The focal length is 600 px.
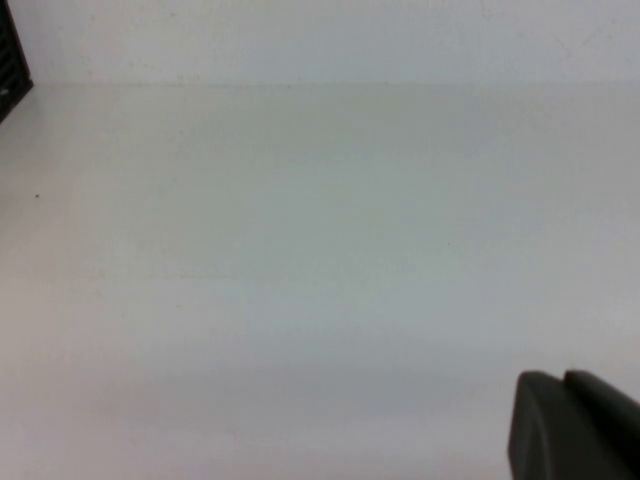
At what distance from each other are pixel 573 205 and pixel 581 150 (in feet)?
0.258

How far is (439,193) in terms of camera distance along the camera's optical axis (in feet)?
1.431

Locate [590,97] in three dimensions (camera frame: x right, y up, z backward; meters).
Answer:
(0.244, 0.140, -0.549)

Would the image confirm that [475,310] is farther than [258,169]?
No

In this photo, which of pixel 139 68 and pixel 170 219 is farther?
pixel 139 68

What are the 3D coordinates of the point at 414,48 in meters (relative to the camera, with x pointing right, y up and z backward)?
(0.087, 0.184, -0.549)

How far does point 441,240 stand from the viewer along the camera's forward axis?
0.396 metres

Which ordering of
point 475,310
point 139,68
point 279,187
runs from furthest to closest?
1. point 139,68
2. point 279,187
3. point 475,310

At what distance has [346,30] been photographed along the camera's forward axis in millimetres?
538

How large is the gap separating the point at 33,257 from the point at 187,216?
9.8cm

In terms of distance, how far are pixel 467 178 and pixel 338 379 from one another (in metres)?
0.210

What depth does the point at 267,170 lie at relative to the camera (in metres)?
0.457

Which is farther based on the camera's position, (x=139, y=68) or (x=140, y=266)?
(x=139, y=68)

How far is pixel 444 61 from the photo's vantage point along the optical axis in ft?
1.829

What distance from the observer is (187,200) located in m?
0.428

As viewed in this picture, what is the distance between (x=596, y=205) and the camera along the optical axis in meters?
0.426

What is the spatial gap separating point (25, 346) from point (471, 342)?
0.785 feet

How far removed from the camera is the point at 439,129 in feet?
1.659

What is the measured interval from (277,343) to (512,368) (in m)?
0.124

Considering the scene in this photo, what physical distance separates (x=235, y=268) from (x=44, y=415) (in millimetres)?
133

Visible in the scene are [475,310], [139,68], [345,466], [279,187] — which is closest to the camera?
[345,466]

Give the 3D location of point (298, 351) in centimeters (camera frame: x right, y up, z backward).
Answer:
(-1.0, -5.3, -32.4)

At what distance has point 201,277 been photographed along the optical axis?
0.368 meters
